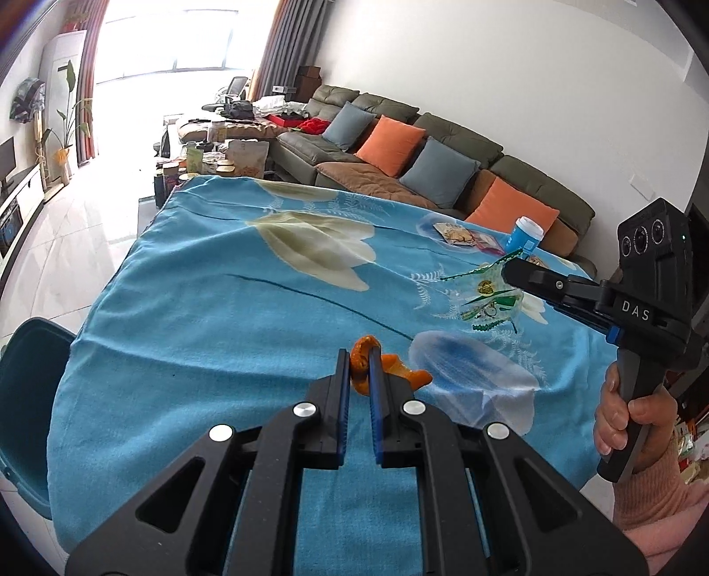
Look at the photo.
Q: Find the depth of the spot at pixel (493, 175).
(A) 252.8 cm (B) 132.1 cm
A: (B) 132.1 cm
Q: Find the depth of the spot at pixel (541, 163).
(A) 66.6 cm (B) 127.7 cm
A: (B) 127.7 cm
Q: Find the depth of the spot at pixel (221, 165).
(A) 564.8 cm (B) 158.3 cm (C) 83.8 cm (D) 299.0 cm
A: (C) 83.8 cm
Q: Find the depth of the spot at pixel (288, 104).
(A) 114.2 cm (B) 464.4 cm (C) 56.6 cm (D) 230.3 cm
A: (D) 230.3 cm
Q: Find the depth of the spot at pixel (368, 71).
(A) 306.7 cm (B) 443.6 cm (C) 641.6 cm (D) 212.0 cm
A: (D) 212.0 cm
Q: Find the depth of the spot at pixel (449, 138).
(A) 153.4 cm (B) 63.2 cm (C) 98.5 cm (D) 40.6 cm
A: (A) 153.4 cm
